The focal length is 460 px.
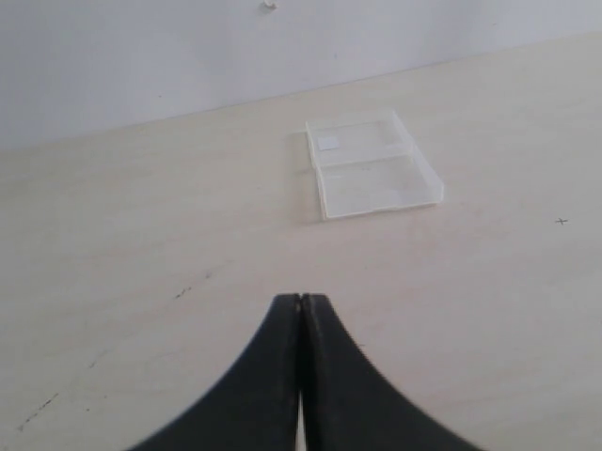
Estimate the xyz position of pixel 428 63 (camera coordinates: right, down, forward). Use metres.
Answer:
(0.196, -0.215, 0.708)

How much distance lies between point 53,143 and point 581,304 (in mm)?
635

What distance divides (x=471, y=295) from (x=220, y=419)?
0.31 meters

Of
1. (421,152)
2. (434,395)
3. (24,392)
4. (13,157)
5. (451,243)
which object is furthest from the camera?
(13,157)

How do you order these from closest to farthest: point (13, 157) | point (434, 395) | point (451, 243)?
point (434, 395)
point (451, 243)
point (13, 157)

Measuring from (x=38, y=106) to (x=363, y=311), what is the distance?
502 millimetres

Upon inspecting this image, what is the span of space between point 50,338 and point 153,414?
11.9 centimetres

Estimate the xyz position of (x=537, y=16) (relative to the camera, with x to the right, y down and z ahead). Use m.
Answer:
(0.360, -0.285, 0.708)

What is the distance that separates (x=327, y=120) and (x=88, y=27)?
0.31 metres

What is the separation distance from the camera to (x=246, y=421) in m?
0.07

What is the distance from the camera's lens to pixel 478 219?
0.41 m

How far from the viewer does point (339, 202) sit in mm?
450

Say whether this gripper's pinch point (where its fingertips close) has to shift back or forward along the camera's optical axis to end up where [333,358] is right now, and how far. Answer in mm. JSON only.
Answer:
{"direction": "back", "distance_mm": 35}

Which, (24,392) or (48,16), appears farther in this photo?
(48,16)

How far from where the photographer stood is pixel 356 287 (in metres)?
0.36

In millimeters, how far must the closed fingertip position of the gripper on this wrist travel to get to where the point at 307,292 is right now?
252

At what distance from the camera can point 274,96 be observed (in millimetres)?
676

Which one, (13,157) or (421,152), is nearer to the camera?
(421,152)

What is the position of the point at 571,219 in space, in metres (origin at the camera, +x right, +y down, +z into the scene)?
(0.228, 0.012, 0.393)

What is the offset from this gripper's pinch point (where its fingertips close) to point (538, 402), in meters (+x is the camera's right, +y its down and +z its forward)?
(0.136, 0.082, 0.150)

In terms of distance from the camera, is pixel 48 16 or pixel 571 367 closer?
pixel 571 367

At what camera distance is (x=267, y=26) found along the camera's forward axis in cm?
61.1

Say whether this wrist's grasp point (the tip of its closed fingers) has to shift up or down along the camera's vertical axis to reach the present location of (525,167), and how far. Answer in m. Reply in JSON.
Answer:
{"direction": "up", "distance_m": 0.068}

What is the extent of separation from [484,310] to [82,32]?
53.0 centimetres

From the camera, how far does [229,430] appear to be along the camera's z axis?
0.06 meters

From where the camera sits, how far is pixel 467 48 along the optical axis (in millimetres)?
709

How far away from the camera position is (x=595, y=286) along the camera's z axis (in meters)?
0.33
